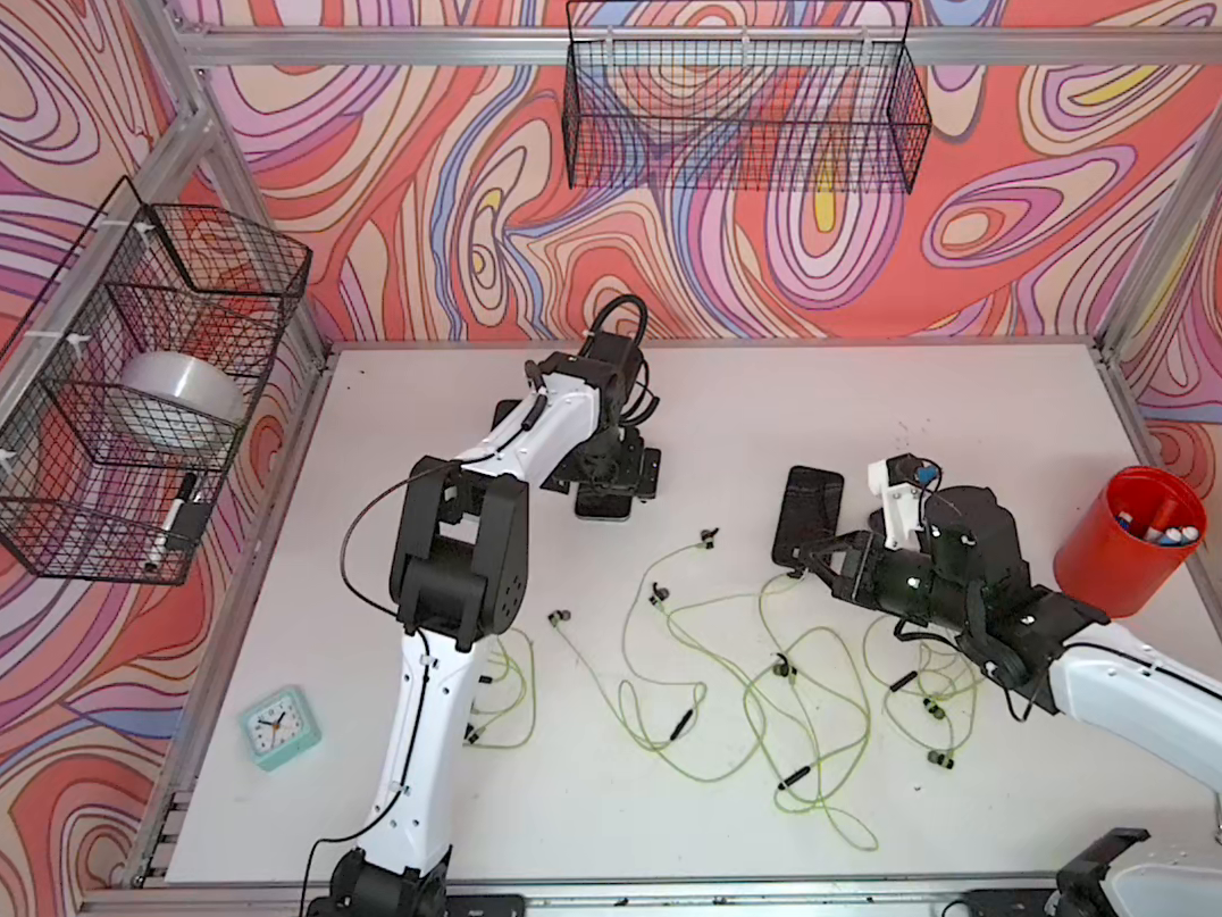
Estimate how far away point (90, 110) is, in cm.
79.5
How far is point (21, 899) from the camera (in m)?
0.70
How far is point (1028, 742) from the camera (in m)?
0.87
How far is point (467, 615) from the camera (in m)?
0.63
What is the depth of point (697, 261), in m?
1.17
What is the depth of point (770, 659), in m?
0.92
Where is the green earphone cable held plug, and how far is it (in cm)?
(946, 760), 84.8 cm
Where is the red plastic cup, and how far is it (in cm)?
(1132, 540), 84.6 cm
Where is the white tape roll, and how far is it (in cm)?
(197, 403), 73.9 cm
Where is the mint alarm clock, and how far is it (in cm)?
(279, 728), 85.6 cm
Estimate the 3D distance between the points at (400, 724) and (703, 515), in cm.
47.8
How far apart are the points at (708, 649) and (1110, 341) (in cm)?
78.3
